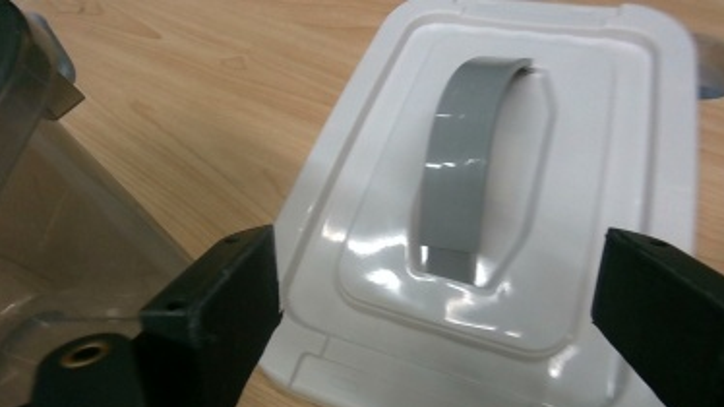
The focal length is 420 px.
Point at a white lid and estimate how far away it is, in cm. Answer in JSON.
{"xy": [475, 365], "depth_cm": 16.1}
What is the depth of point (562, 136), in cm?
19.6
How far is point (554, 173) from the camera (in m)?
0.187
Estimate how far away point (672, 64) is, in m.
0.206
